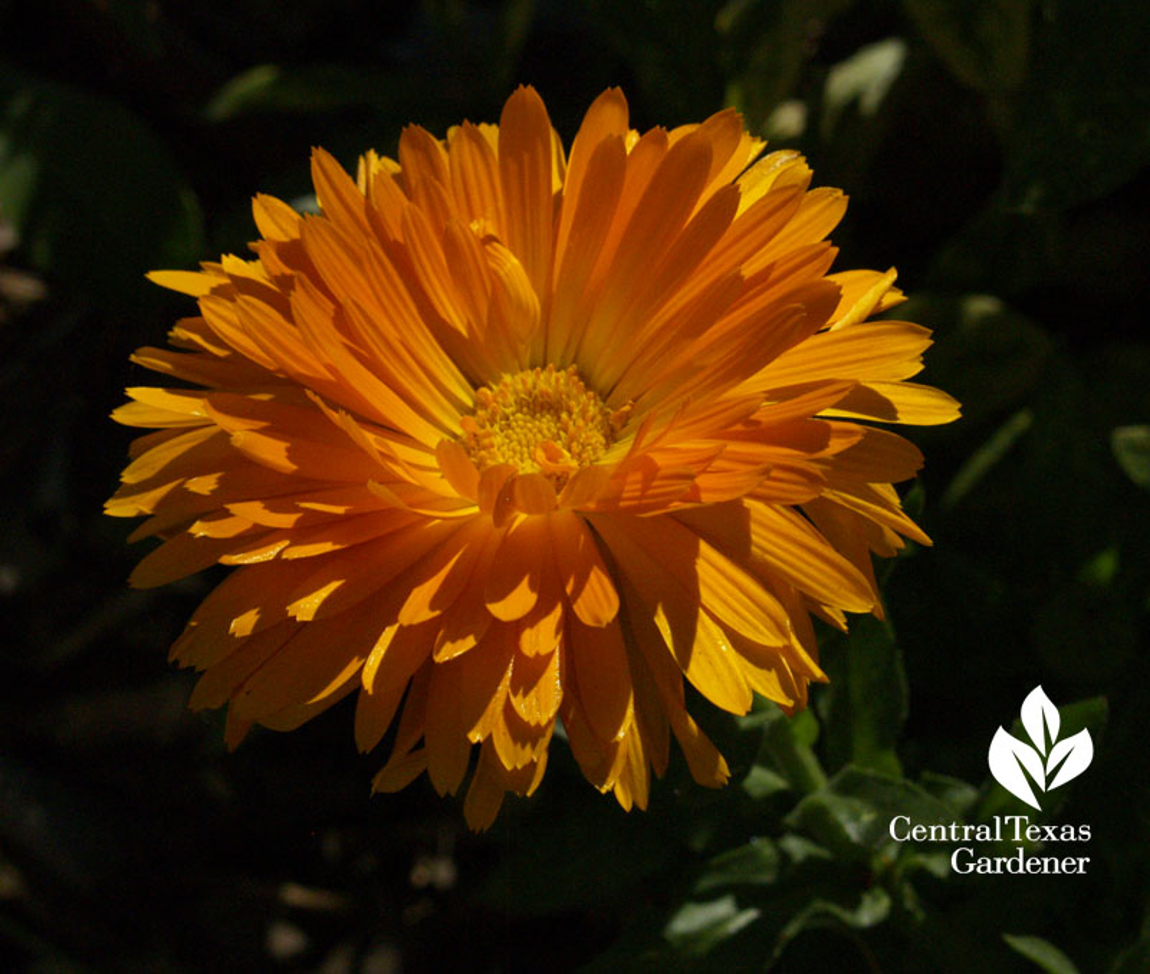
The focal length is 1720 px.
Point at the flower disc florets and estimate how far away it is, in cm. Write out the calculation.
Position in the image: (539, 423)
Endpoints: (463, 425), (618, 418)
Size in the image = √((618 - 463)² + (425 - 418)²) = 155 px
True size ≈ 1.5 cm
Distance from the camera = focal length · true size / size in the image = 1720 · 1.5 / 155 = 16.6 cm
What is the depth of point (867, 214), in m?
0.211
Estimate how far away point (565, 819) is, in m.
0.167
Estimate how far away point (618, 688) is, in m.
0.134
